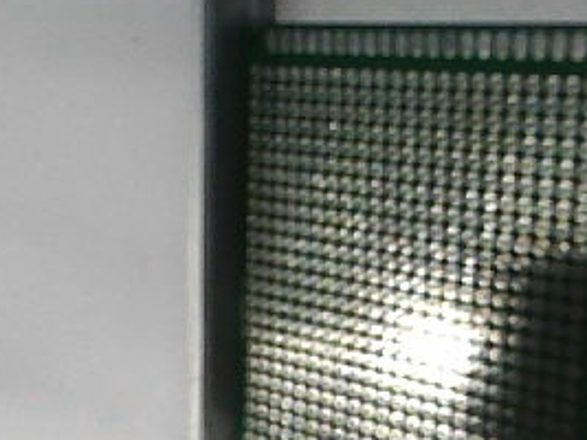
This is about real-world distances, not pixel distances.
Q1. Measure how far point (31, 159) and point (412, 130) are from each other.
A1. 9 cm

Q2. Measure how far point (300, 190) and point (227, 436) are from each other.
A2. 4 cm

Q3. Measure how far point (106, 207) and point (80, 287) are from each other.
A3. 2 cm

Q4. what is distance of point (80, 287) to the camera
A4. 20 cm

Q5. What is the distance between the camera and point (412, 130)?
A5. 15 cm

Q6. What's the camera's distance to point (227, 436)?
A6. 17 cm

